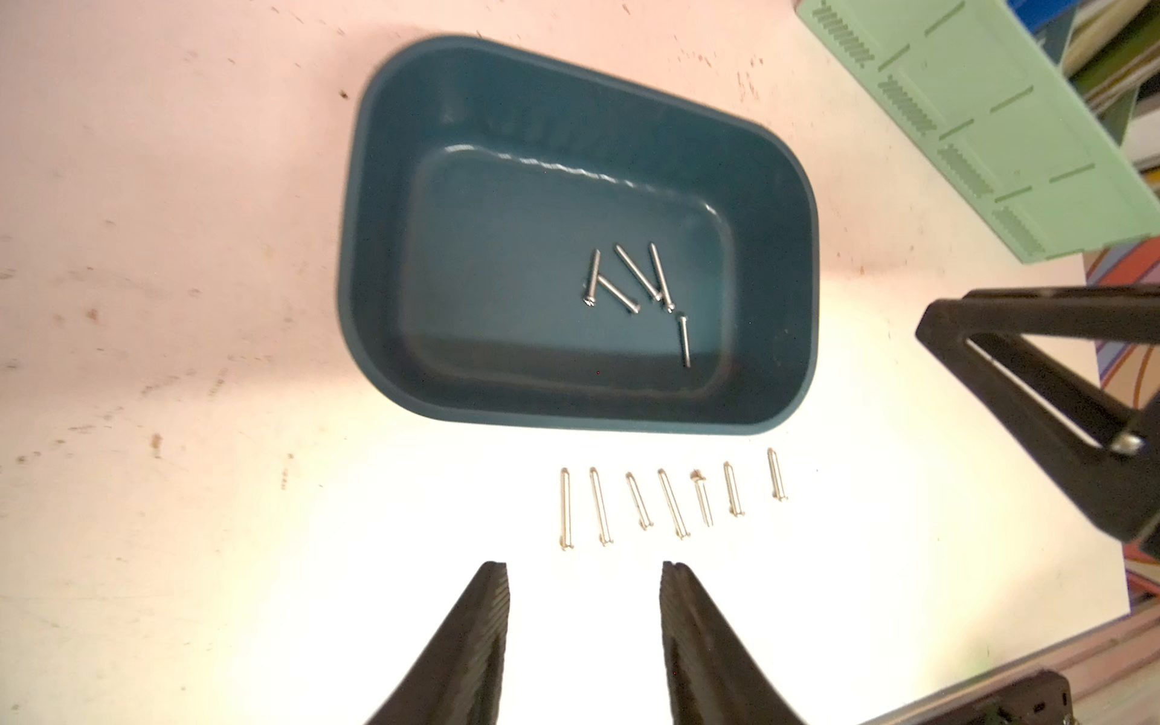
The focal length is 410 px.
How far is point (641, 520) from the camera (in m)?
0.259
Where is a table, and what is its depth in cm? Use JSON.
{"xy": [190, 315], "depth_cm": 20.0}
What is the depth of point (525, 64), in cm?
19.3
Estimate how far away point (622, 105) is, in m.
0.215
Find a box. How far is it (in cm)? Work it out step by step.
Pixel: (388, 252)
Edges: (343, 220), (818, 255)
Apparent size = sqrt((818 - 343)^2 + (255 - 220)^2) = 476 px
Real size ≈ 24.8 cm
Depth = focal length * real size / apparent size = 410 * 24.8 / 476 = 21.4 cm
